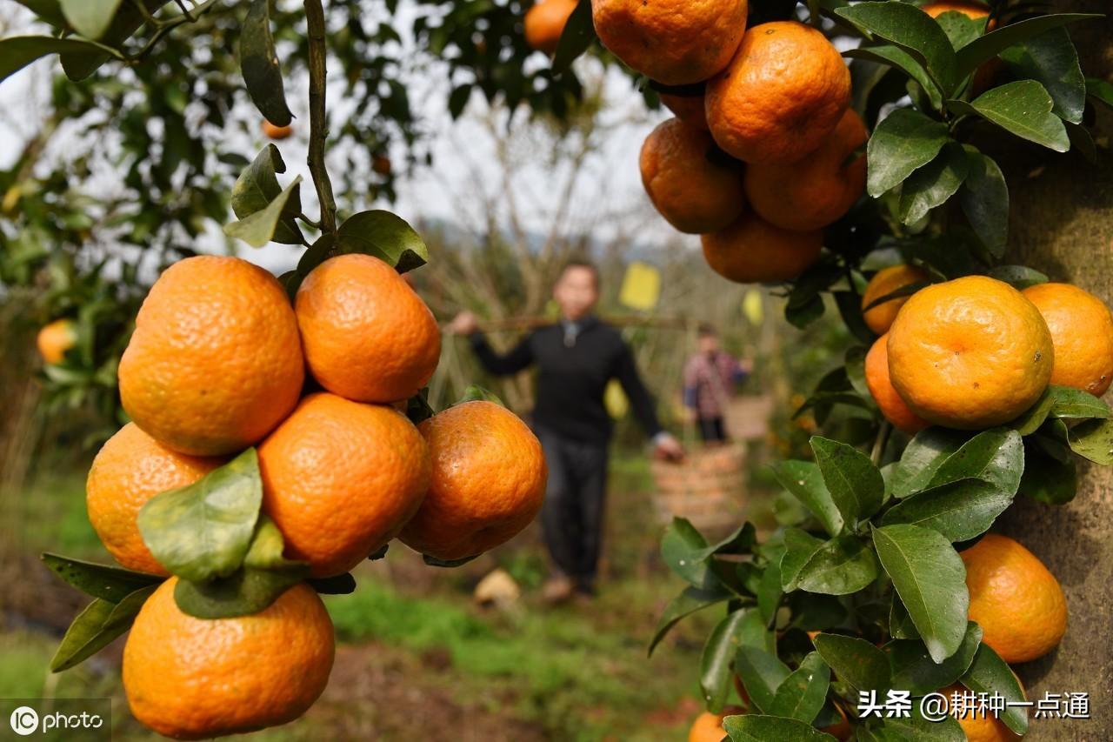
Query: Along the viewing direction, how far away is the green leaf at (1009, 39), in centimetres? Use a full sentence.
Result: The green leaf at (1009, 39) lies at roughly 44.5 centimetres from the camera.
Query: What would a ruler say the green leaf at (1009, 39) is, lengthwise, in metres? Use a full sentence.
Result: The true length of the green leaf at (1009, 39), not its pixel size, is 0.064 metres.
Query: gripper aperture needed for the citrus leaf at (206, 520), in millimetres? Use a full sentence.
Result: The estimated width of the citrus leaf at (206, 520) is 31 millimetres.
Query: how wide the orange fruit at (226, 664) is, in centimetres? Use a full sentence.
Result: The orange fruit at (226, 664) is roughly 7.0 centimetres across.
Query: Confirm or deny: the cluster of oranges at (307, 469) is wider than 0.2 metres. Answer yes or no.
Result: No.
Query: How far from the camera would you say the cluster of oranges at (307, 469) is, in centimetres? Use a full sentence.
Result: In this image, the depth of the cluster of oranges at (307, 469) is roughly 35.1 centimetres.
